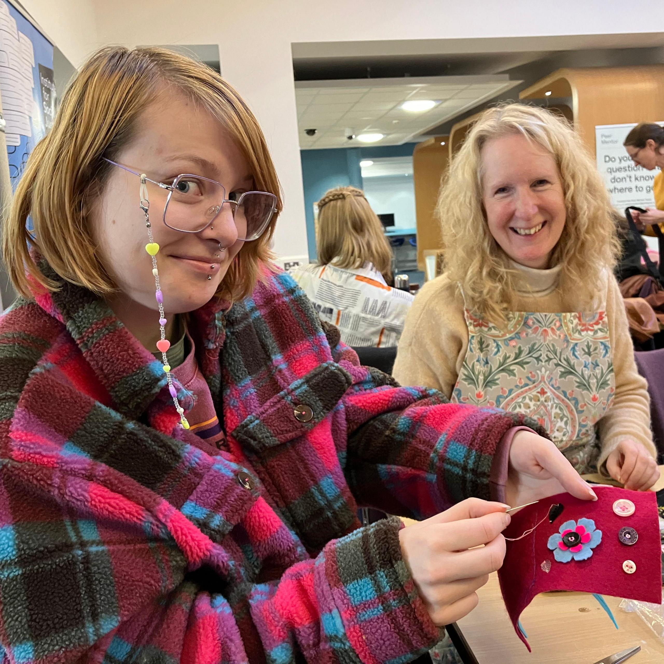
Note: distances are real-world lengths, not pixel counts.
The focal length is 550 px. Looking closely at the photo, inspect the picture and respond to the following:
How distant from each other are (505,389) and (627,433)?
0.31 meters

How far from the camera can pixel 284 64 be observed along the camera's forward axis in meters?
3.50

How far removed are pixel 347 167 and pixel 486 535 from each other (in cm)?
882

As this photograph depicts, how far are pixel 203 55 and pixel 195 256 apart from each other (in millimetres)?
3332

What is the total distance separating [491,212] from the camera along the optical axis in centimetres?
147

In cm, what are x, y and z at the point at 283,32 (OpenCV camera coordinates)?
(-31, -191, 351)

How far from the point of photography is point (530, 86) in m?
5.17

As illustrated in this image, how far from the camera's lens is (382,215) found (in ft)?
36.0

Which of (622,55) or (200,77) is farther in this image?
(622,55)

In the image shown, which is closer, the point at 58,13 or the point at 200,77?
the point at 200,77

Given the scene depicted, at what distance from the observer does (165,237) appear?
2.23ft

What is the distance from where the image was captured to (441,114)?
620 centimetres

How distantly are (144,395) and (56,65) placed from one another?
1950mm

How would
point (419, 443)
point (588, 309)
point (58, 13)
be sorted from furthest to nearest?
point (58, 13) → point (588, 309) → point (419, 443)

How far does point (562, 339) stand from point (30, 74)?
5.33 feet

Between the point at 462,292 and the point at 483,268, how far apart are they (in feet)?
0.28

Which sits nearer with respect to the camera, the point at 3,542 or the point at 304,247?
the point at 3,542

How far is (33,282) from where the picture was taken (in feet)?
2.26

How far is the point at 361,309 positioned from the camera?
255 cm

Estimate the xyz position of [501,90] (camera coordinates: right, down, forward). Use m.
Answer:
(1.64, -2.33, 5.30)

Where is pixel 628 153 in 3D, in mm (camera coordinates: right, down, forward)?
(2325, -1396, 4312)

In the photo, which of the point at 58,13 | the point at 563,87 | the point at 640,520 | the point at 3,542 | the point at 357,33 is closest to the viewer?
the point at 3,542

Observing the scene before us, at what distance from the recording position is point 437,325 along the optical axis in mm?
1501
